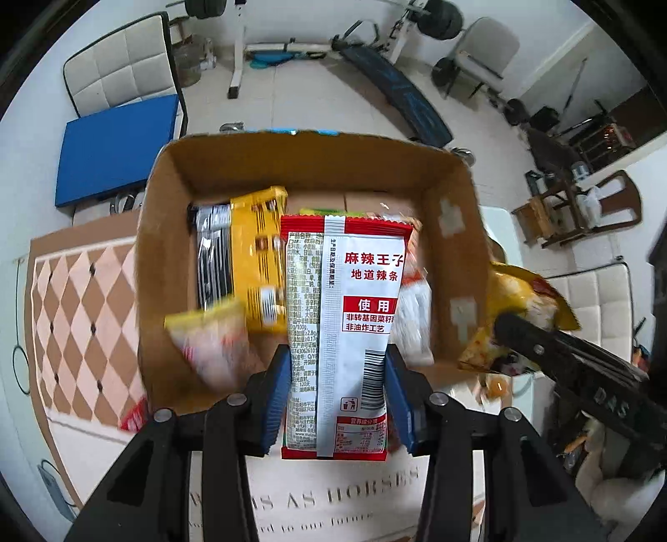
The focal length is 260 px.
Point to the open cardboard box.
<463, 259>
